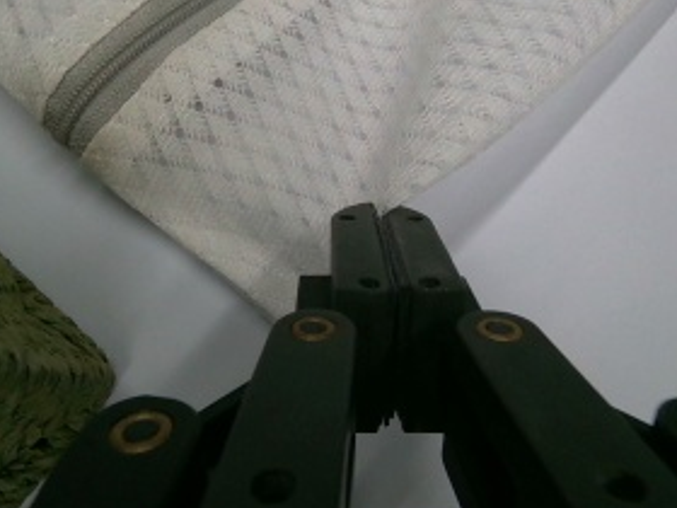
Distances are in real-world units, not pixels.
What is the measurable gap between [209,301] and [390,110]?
63 millimetres

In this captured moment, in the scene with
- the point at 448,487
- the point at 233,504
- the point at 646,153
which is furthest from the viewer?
the point at 646,153

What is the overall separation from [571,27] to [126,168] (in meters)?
0.120

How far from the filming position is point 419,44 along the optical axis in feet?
0.440

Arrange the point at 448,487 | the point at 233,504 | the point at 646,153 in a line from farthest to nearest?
1. the point at 646,153
2. the point at 448,487
3. the point at 233,504

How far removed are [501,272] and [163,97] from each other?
0.088 metres

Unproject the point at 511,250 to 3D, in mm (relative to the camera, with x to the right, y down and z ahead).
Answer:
(41, -1, 123)

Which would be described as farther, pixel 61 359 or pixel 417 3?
pixel 417 3

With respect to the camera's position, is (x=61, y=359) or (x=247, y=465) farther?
(x=61, y=359)

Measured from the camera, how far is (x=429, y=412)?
0.083 metres

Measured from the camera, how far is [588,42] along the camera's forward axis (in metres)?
0.139

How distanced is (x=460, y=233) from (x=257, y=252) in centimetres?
4.8

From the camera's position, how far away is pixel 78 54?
0.120 metres

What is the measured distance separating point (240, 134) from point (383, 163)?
3.5cm

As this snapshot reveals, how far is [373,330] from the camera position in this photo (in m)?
0.080

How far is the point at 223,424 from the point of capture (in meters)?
0.068

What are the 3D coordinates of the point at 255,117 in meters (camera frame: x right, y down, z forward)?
(-0.020, -0.032, 0.124)

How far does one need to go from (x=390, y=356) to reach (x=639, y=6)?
0.420ft

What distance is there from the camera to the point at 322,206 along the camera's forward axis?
0.106m

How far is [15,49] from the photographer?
0.121 m

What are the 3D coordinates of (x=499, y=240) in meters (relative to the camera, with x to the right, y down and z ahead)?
(0.038, -0.003, 0.123)

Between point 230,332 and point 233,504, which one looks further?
point 230,332

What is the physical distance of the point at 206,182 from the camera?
4.68 inches
